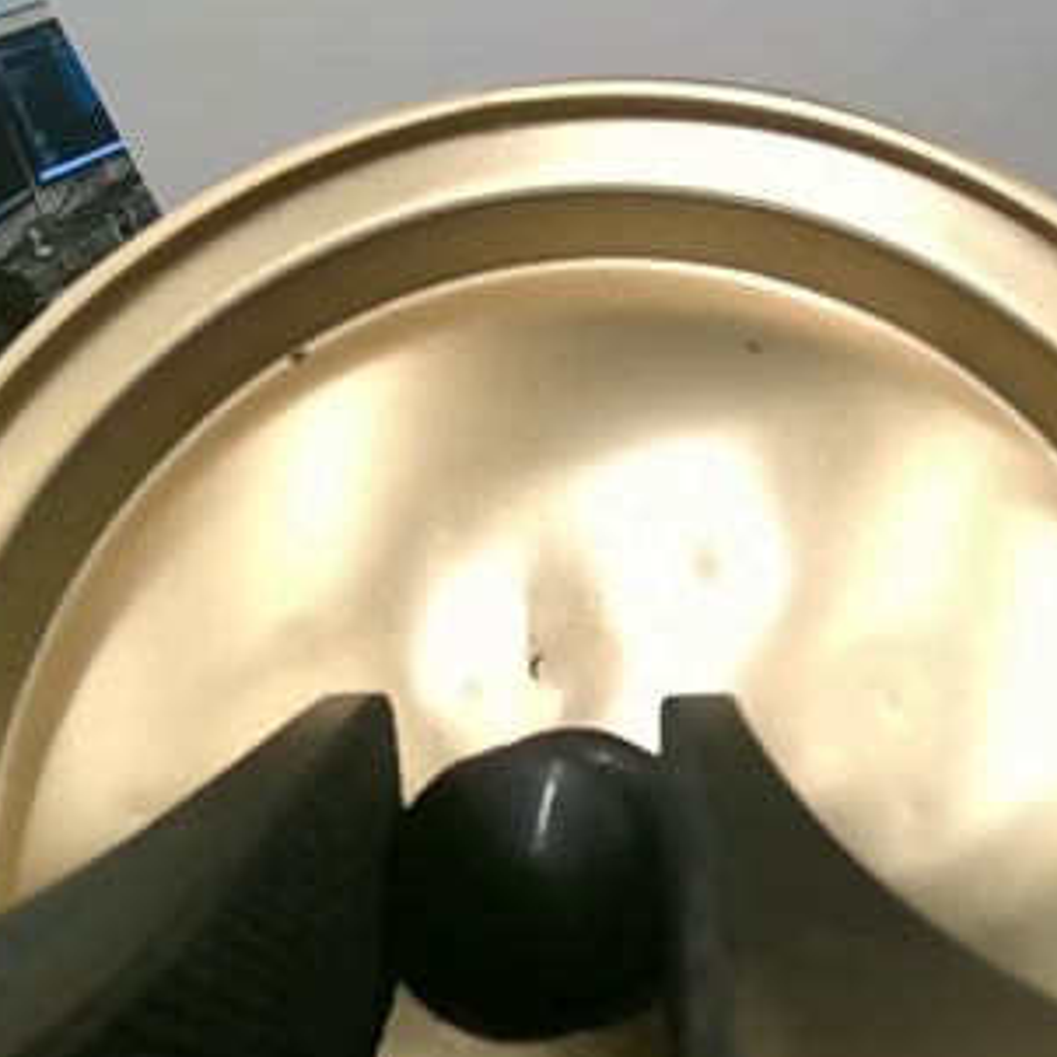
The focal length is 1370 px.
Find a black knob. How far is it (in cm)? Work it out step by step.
Position in the image: (523, 862)
Opposite edges: (525, 740), (525, 1037)
Size in pixels = 1037 - 740 = 297 px
Physical size ≈ 2.5 cm
Distance from the camera = focal length · physical size / size in pixels = 1370 · 2.5 / 297 = 11.5 cm
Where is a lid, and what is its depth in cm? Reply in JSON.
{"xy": [516, 411], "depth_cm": 14.8}
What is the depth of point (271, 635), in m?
0.14
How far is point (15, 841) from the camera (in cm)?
14.0
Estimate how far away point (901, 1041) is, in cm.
6.1
